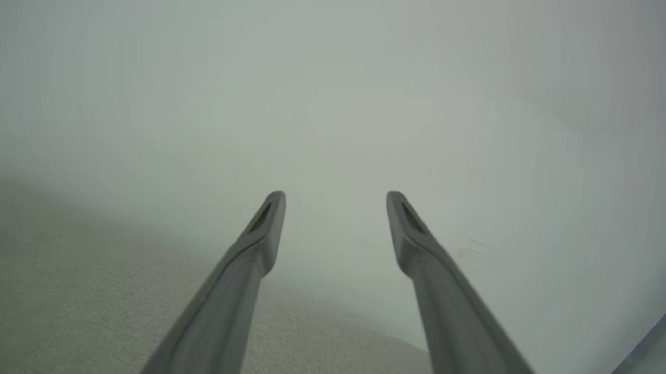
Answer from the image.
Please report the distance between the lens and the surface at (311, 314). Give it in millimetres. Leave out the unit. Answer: 400
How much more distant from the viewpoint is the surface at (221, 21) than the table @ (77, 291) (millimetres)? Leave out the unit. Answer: 196
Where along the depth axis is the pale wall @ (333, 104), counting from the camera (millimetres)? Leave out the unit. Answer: 494
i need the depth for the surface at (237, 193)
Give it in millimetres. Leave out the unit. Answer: 549
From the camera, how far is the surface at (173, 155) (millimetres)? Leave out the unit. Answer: 544
